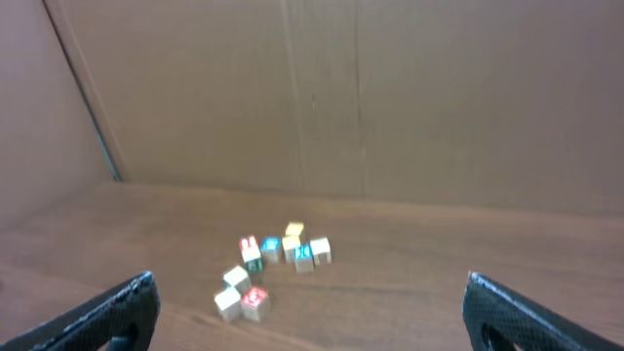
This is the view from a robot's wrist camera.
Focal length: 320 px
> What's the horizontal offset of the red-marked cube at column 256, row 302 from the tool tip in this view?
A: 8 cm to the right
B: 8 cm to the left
B
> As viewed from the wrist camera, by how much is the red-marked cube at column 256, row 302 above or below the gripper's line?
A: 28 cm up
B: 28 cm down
B
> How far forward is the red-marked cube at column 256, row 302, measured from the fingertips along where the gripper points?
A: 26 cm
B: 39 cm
A
